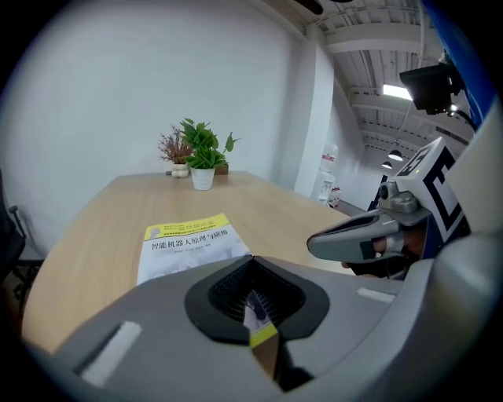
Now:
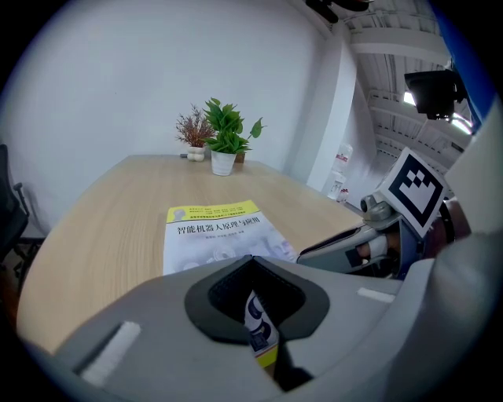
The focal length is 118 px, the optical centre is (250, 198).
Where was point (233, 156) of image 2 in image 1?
[212, 171]
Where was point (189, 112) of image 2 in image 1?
[170, 132]
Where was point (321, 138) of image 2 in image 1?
[303, 141]
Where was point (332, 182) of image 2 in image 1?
[321, 183]
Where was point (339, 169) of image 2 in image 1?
[327, 169]
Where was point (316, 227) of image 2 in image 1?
[292, 233]
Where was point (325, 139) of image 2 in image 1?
[308, 142]
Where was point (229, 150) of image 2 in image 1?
[207, 165]
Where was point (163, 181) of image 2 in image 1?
[146, 201]
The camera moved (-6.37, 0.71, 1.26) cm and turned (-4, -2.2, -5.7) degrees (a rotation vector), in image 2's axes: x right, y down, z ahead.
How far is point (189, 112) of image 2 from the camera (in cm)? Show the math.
Match in image 1: (170, 132)
Lens distortion: too large to triangulate
Depth by eye ≈ 60.6 cm
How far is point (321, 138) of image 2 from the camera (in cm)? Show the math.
Match in image 1: (303, 141)
Lens distortion: too large to triangulate
Depth by eye ≈ 104.7 cm
